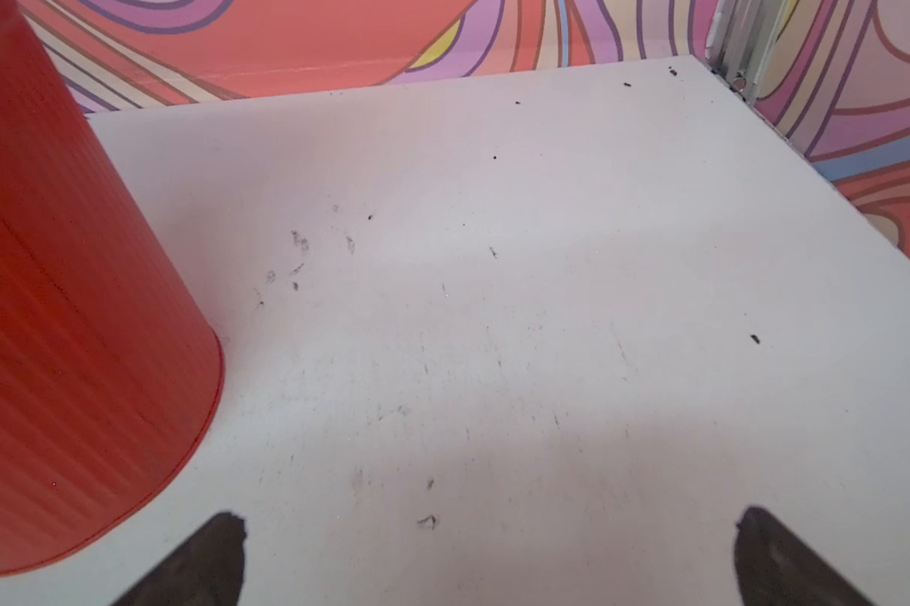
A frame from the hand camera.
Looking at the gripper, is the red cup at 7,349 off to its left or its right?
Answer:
Left!
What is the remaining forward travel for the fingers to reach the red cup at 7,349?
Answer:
It's 0.036 meters.
